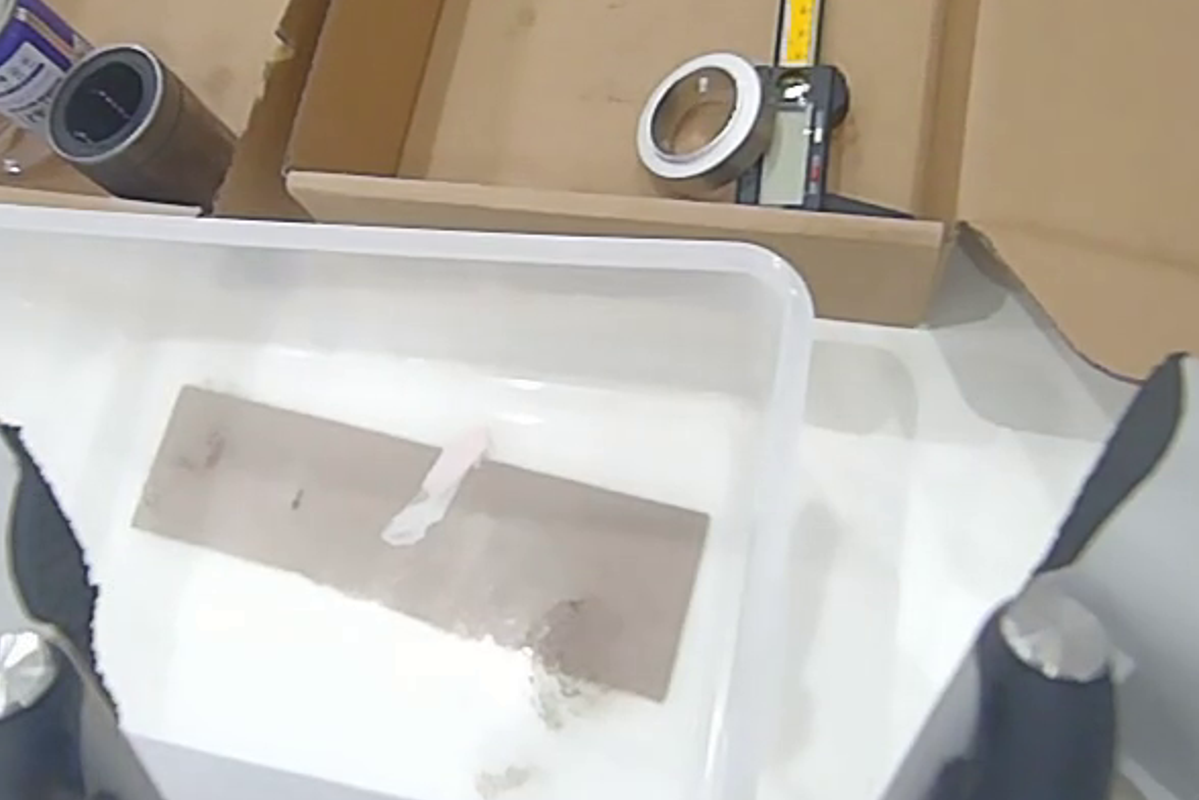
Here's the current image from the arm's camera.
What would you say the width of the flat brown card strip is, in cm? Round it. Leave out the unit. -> 6
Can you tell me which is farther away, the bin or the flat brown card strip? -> flat brown card strip
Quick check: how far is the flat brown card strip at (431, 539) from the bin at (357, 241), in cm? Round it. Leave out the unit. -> 11
